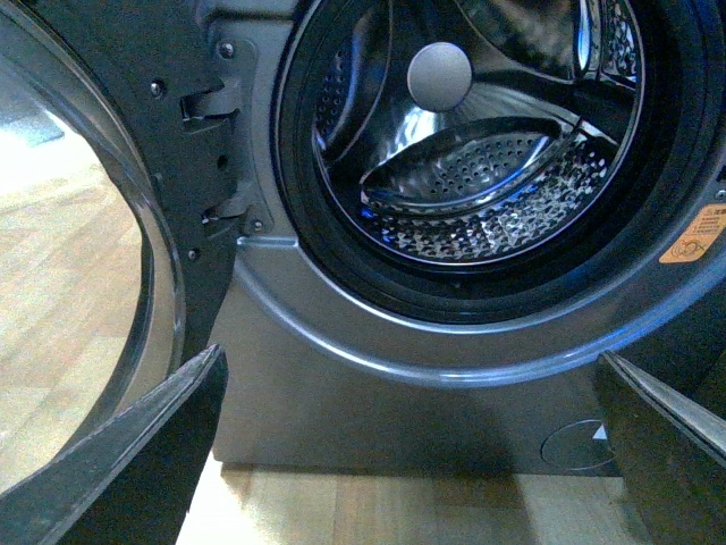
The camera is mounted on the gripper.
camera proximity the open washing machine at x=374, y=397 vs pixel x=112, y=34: pixel x=112, y=34
